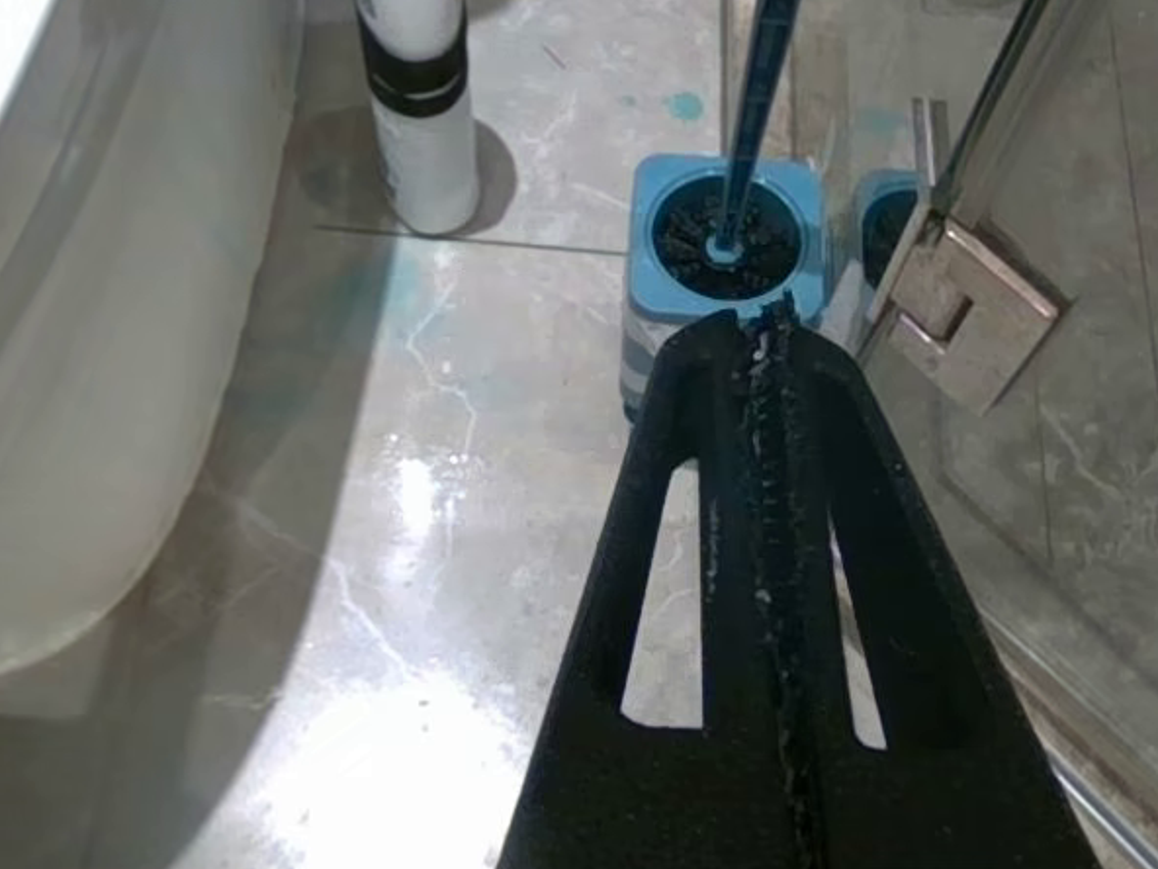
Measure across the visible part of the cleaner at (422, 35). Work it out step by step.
True size ≈ 5.6 cm
Edge pixels: (362, 41), (463, 31)
Size in pixels = √((463 − 362)² + (41 − 31)²) = 101 px
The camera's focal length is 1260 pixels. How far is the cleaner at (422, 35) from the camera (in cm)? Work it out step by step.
Distance = focal length × true size / size in pixels = 1260 × 5.6 / 101 = 69.9 cm
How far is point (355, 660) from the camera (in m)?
0.729
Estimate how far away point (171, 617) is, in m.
0.731
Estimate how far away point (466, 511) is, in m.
0.769
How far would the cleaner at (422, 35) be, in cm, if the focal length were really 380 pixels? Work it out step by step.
Distance = focal length × true size / size in pixels = 380 × 5.6 / 101 = 21.1 cm
